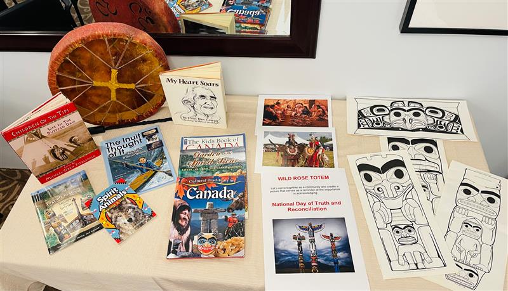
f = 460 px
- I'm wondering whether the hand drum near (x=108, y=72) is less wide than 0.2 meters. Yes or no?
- no
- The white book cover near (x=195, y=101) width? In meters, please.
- Probably around 0.15 meters.
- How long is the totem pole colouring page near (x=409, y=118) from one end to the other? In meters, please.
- Looks like 0.38 meters.
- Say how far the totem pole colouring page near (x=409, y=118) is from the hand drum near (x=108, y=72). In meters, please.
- 0.90 meters or so.
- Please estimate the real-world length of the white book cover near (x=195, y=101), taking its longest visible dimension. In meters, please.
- I make the white book cover near (x=195, y=101) about 0.21 meters.
